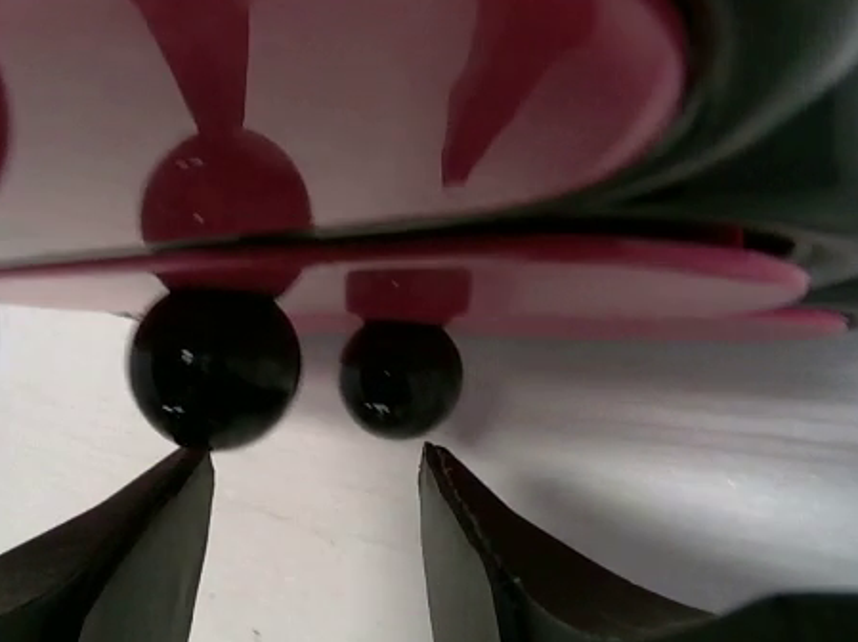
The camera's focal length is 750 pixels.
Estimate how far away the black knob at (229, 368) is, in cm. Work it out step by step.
Real size: about 2.9 cm
Opposite edges: (128, 368), (300, 368)
Size in the image = 300 - 128 = 172 px
Depth = focal length * real size / size in the image = 750 * 2.9 / 172 = 12.6 cm
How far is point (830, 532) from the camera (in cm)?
15.3
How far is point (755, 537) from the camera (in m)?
0.161
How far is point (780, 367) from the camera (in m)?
0.160
